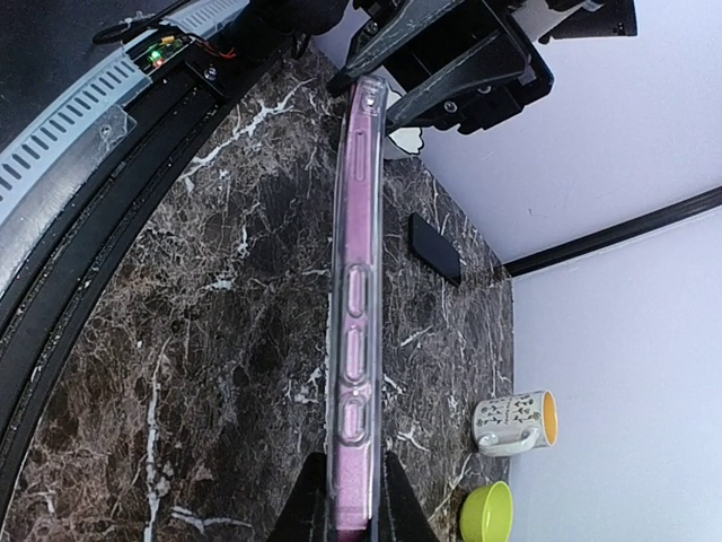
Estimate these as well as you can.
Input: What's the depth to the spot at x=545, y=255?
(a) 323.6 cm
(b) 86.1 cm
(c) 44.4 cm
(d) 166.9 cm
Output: b
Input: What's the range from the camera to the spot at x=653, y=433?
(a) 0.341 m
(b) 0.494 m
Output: b
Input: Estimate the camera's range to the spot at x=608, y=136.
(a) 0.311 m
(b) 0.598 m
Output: b
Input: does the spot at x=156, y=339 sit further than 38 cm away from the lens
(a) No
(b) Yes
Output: a
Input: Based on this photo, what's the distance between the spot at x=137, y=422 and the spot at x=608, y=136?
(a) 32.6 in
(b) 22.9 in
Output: a
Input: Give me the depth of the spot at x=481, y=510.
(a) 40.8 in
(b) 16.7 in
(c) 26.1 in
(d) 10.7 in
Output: b
